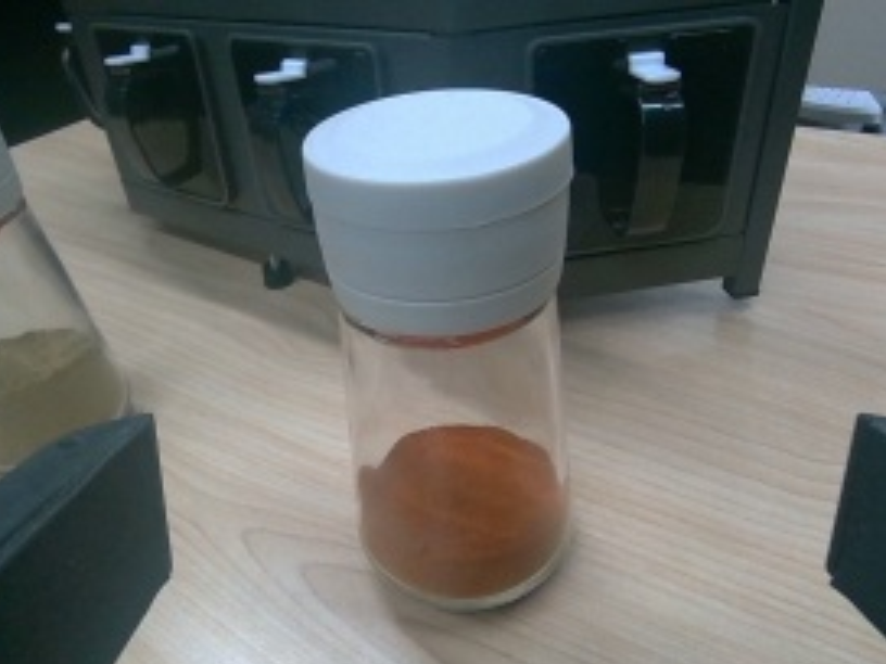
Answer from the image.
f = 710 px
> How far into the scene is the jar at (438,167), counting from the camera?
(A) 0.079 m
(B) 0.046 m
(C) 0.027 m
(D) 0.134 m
D
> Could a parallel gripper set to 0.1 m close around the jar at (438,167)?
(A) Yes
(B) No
A
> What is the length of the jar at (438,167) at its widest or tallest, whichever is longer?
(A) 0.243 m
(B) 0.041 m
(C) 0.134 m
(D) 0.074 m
C
